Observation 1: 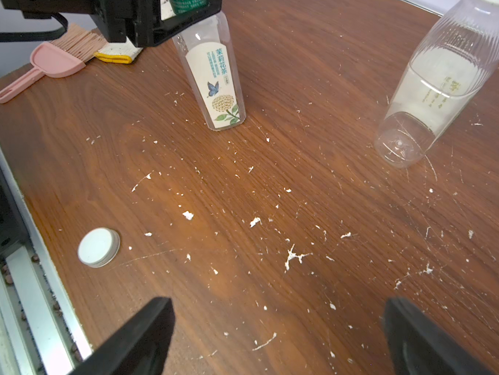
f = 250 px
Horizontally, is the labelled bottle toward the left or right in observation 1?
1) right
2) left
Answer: 1)
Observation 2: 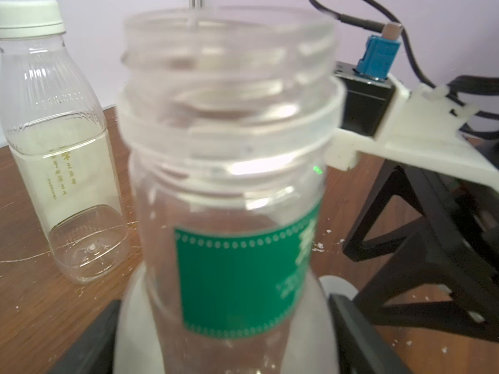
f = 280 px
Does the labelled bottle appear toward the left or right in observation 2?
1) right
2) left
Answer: 2)
